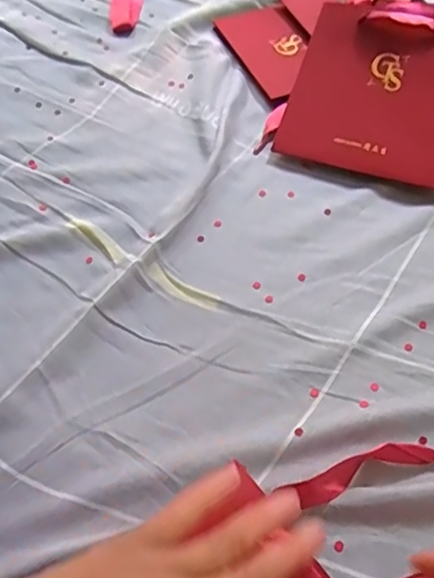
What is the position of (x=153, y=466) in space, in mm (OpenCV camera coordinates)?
(-37, 103, 341)

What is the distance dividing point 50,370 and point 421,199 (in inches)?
11.98

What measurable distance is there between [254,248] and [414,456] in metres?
0.187

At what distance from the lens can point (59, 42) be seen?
62.4cm

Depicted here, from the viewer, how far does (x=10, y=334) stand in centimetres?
40.7

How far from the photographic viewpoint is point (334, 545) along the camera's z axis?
0.311 m

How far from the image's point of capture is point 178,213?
0.441 meters

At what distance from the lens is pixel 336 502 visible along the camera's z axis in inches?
12.59

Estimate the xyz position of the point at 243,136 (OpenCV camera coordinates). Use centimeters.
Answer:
(2.3, -13.0, 51.5)

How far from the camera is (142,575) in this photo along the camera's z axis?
0.235 m

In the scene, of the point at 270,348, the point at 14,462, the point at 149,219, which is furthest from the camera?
the point at 149,219

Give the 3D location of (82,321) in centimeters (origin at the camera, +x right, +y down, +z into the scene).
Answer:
(-8.9, 2.2, 39.8)

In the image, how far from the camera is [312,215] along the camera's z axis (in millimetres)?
459

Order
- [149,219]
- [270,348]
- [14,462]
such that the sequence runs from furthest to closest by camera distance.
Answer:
[149,219] → [270,348] → [14,462]

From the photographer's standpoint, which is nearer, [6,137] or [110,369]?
[110,369]

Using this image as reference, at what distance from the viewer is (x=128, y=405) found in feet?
1.213

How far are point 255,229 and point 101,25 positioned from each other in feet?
1.086

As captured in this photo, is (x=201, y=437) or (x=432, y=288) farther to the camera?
(x=432, y=288)

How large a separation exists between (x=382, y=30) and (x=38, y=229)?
320 mm

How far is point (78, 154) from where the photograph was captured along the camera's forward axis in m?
0.518

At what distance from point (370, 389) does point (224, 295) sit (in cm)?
11.8

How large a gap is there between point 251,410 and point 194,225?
15.8 cm

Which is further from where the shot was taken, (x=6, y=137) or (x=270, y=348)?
(x=6, y=137)
